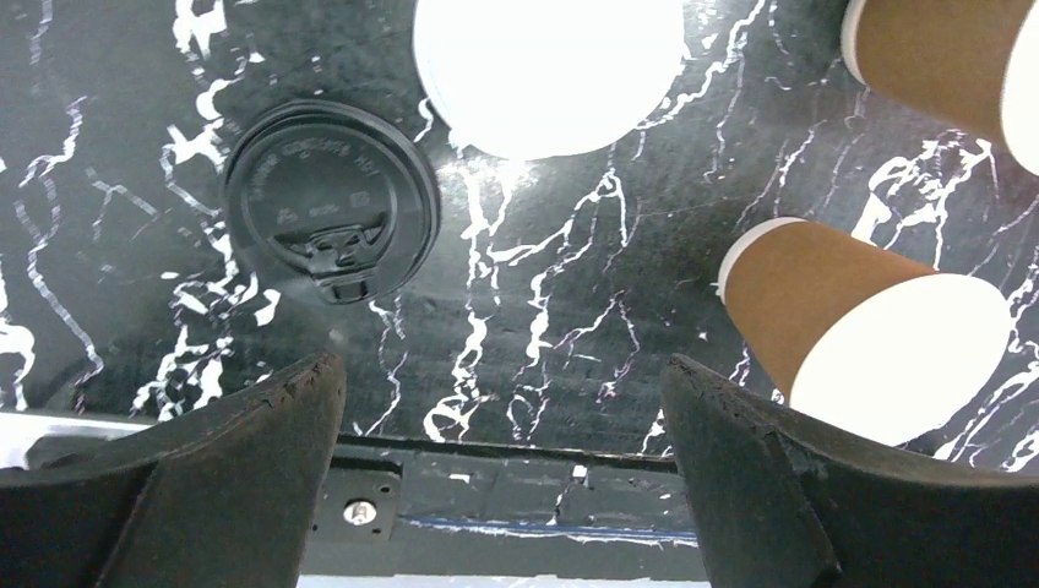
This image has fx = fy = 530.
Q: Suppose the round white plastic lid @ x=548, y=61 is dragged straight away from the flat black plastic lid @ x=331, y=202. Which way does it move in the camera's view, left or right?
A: Right
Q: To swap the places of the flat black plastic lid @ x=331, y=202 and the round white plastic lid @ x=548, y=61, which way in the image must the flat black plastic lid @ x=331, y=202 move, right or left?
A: Right
